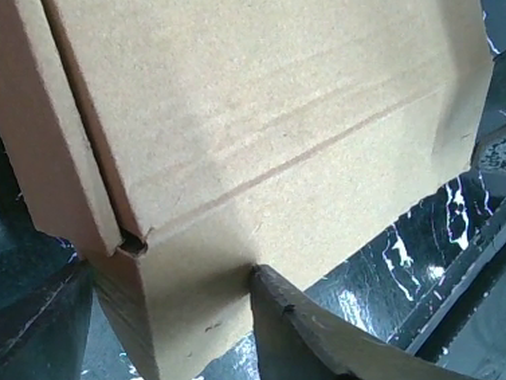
What depth would a depth sensor at the camera report for the box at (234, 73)?
approximately 5.2 inches
Tell me which way, left or right, the TCP should go for the box.
right
